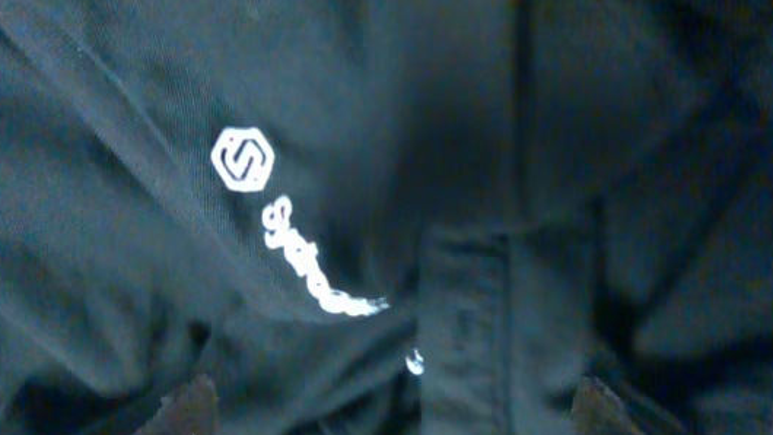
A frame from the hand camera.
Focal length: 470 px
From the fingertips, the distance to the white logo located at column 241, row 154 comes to eleven centimetres.
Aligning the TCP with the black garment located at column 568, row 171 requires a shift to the right.
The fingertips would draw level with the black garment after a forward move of nine centimetres.
